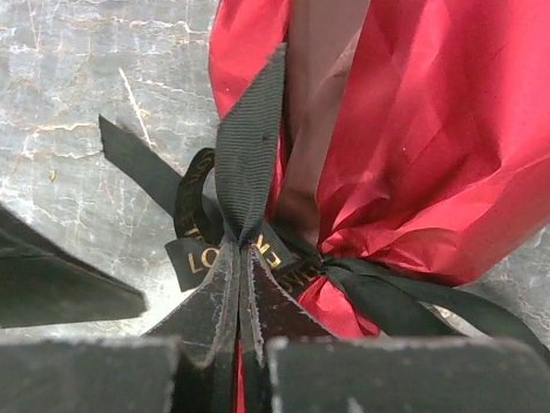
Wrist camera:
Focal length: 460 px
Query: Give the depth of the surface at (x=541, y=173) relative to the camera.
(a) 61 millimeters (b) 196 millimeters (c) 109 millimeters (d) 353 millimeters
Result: b
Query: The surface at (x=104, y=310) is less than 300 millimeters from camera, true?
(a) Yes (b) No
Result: a
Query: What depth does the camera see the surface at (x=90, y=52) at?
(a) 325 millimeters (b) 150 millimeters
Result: a
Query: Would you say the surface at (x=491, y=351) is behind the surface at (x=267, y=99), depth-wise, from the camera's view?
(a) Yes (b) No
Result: b
